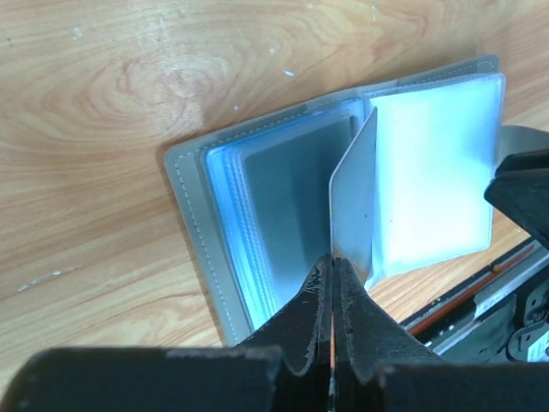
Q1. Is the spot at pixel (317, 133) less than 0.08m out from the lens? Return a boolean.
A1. False

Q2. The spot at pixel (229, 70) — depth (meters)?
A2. Around 0.158m

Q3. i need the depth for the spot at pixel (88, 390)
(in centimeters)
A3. Around 3.3cm

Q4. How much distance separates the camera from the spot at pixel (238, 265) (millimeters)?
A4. Around 178mm

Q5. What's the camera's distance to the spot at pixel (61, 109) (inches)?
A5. Around 5.5in

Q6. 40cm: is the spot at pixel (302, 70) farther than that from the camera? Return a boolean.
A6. False

